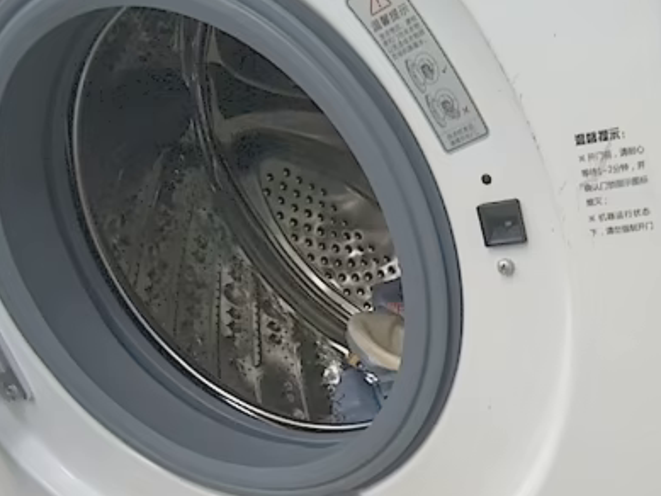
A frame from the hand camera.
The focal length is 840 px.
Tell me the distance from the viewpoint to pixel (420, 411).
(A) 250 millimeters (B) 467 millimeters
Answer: (B)
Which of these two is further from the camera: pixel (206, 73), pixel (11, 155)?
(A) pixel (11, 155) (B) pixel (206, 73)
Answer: (B)
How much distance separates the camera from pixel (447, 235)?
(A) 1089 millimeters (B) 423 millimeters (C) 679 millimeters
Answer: (B)
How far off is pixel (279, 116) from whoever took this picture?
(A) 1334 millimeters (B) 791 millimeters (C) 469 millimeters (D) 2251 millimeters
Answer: (B)
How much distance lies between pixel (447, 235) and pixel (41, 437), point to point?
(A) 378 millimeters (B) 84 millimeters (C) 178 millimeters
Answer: (A)
